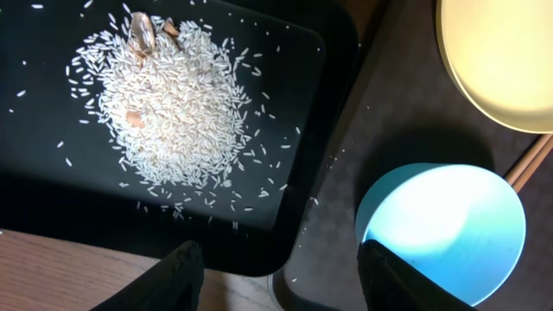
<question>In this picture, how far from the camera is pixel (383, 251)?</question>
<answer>0.081 meters.</answer>
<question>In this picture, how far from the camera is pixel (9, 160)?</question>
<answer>0.204 meters.</answer>
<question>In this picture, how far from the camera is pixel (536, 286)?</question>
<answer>0.268 meters.</answer>
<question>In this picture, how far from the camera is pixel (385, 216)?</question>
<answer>0.237 meters.</answer>
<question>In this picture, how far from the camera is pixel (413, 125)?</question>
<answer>0.221 meters.</answer>
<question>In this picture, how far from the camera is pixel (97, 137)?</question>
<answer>0.204 meters.</answer>
